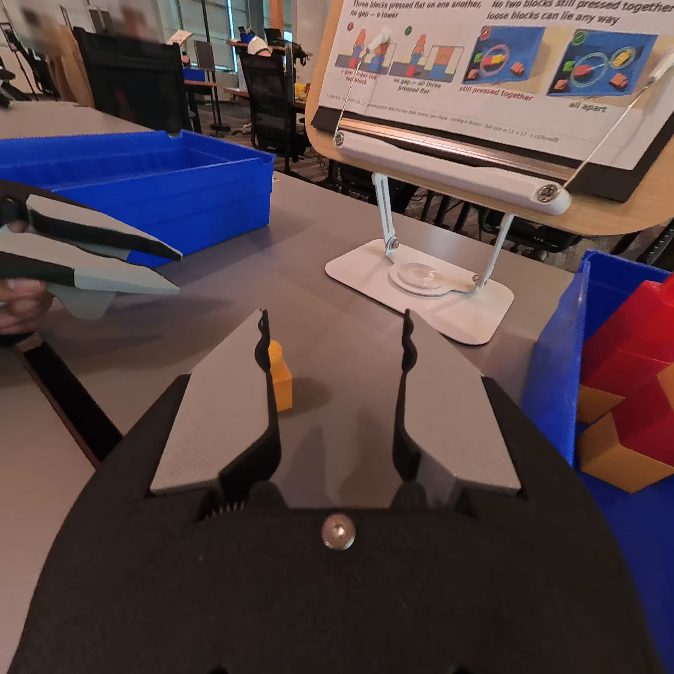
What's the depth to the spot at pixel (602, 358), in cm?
About 20.5 centimeters from the camera.
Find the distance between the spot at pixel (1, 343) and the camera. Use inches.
I'd estimate 9.1 inches.
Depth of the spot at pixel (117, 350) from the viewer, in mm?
About 248 millimeters from the camera.
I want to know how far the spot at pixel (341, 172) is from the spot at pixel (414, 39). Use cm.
approx 212.7 centimeters
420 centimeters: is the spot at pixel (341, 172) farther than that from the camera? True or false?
False
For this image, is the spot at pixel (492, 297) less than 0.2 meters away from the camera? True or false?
False
